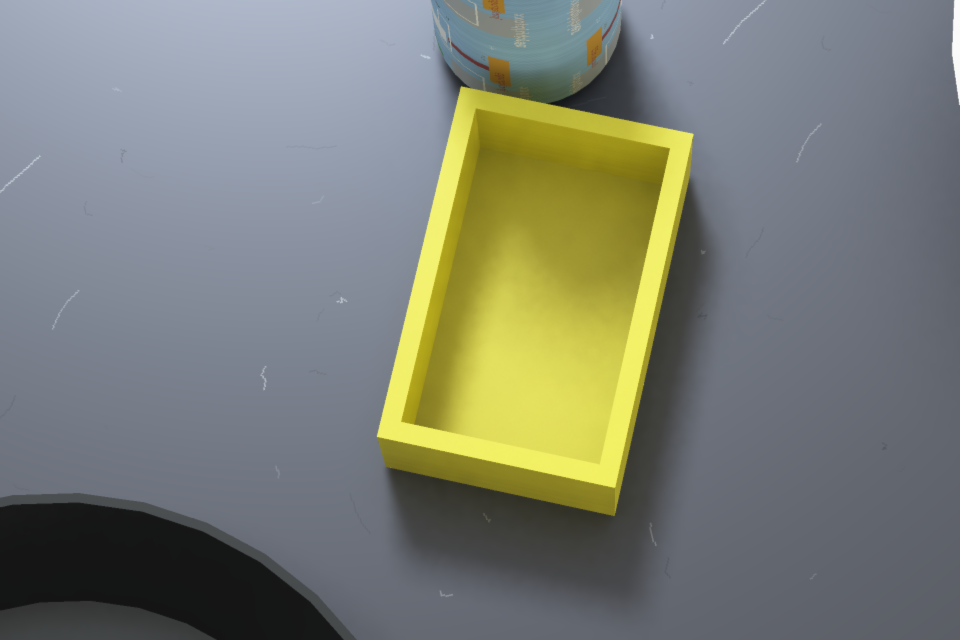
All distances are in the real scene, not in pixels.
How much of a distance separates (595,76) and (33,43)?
0.19 metres

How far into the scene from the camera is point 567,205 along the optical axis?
3.711 feet

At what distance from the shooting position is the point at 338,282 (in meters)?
1.13

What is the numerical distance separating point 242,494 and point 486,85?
15.7cm

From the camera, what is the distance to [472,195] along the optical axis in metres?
1.13

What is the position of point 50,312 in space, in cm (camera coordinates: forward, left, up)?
(113.1, 14.2, 0.2)

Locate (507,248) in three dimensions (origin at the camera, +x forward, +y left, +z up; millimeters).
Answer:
(1128, -9, 24)

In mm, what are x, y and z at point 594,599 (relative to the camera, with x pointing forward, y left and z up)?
(1100, -37, -90)

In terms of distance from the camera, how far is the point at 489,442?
106.9 cm

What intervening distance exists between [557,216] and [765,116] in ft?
0.26

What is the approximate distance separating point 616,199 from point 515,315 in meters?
0.05

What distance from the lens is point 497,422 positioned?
3.652 ft

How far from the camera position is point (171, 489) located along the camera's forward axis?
1.11 meters

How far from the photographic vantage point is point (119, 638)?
3.603 feet

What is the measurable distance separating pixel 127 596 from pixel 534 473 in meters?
0.14

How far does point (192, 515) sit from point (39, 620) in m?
0.06

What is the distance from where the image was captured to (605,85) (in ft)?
3.75

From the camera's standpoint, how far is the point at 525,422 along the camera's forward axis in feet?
3.65
